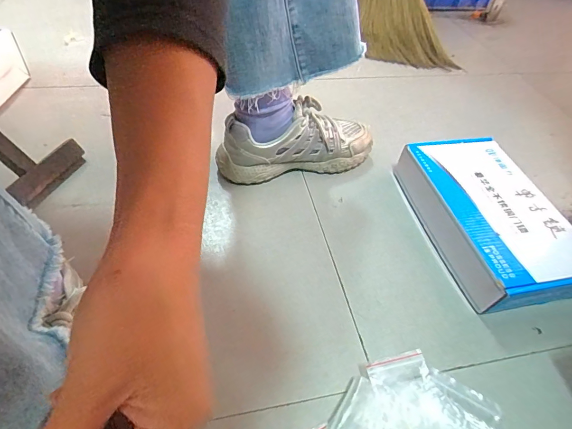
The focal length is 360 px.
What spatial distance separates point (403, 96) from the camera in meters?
0.76

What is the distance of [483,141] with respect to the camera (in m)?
0.54

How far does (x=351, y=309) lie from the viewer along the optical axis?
41.3cm

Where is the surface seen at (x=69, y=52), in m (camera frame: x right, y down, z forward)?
(-0.451, -0.337, 0.738)

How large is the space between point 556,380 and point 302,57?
45.0 centimetres

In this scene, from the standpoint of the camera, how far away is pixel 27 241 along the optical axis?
23.0 centimetres

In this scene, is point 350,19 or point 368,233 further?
point 368,233

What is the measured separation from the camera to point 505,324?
1.360 feet

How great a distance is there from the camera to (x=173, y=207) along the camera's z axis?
0.15 m

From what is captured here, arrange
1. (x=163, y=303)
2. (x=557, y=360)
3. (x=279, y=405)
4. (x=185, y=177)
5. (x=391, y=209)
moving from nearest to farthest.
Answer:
(x=163, y=303) < (x=185, y=177) < (x=279, y=405) < (x=557, y=360) < (x=391, y=209)

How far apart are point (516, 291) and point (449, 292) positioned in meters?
0.08

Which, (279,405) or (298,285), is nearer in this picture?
(279,405)

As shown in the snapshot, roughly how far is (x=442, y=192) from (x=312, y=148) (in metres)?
0.18

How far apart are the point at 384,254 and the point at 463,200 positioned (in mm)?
122

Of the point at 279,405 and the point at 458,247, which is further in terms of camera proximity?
the point at 458,247

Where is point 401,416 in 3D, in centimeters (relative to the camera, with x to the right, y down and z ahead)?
(10.2, 18.0, 31.9)

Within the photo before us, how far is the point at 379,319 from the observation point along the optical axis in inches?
16.07

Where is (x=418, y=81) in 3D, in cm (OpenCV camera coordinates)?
(28.8, -29.0, 78.2)

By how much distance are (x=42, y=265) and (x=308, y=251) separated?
29.5cm

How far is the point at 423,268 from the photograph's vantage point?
46.7cm

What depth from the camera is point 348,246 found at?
0.47 metres

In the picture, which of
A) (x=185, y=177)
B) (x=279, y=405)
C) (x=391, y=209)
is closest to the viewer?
(x=185, y=177)

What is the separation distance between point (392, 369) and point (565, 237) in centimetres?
28.3
